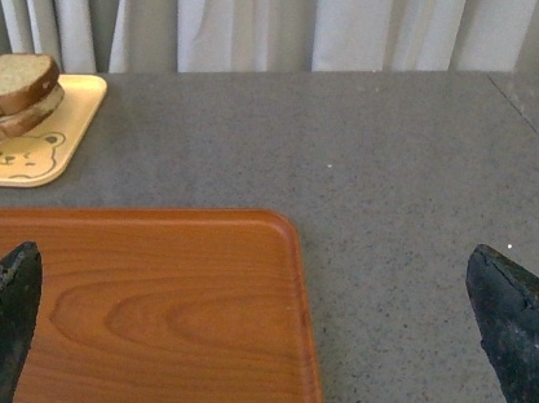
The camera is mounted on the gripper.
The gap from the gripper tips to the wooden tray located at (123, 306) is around 30.5 cm.
